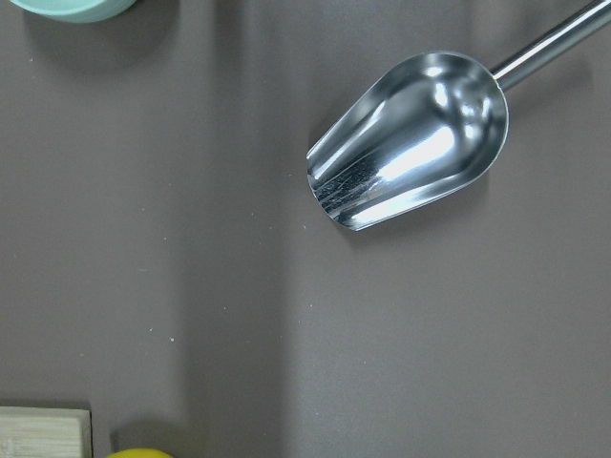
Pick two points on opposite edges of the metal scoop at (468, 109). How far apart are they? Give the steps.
Actual size ≈ 8.2 cm
Opposite edges: (440, 53), (494, 160)
Size in the image = √((494 − 440)² + (160 − 53)²) = 120 px
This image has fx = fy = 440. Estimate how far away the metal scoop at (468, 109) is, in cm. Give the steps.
Distance from the camera = focal length × actual size ÷ size in the image = 440 × 8.2 ÷ 120 = 30.1 cm
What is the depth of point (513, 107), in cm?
33.2
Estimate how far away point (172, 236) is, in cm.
35.9
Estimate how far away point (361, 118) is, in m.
0.32
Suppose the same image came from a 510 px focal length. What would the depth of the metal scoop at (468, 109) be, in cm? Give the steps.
Distance from the camera = focal length × actual size ÷ size in the image = 510 × 8.2 ÷ 120 = 34.9 cm
